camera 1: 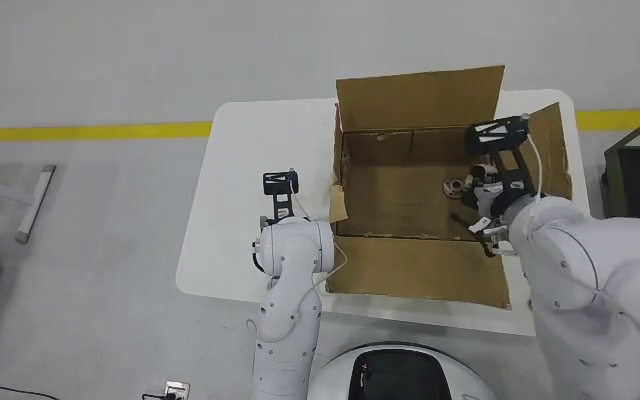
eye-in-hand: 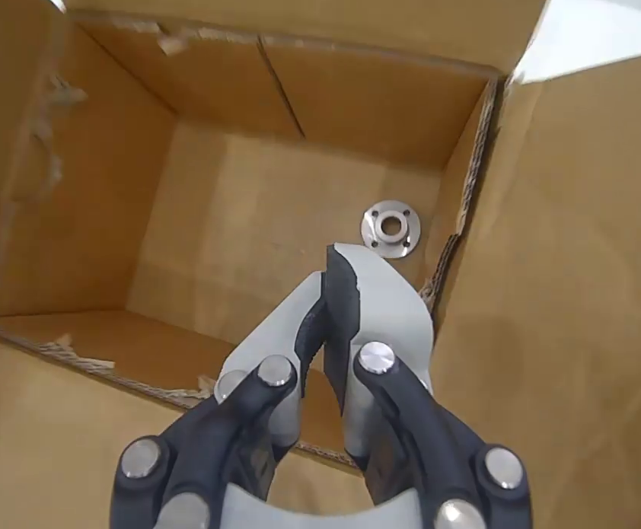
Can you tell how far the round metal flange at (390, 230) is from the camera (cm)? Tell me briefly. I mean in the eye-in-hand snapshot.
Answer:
Roughly 35.3 centimeters from the viewpoint.
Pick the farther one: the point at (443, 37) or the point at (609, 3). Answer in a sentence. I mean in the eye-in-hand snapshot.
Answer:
The point at (609, 3) is more distant.
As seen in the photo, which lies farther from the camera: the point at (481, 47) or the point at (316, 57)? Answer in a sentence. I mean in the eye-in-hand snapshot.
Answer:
The point at (316, 57) lies farther out.
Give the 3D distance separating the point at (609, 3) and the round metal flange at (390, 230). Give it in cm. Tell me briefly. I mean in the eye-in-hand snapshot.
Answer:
Approximately 32.1 centimeters.
